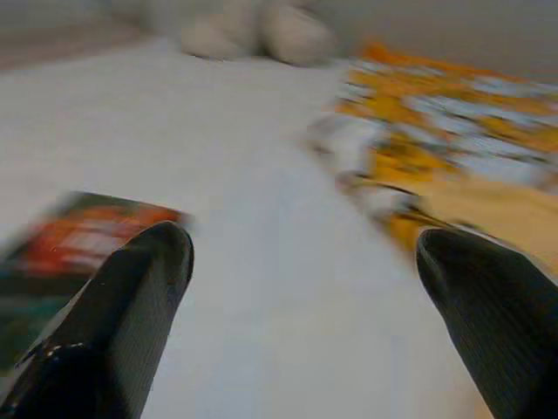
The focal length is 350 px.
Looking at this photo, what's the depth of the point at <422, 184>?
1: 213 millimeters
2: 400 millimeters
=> 2
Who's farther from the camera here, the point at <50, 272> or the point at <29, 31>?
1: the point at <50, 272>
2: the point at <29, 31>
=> 2
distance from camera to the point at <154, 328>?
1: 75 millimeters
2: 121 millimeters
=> 1
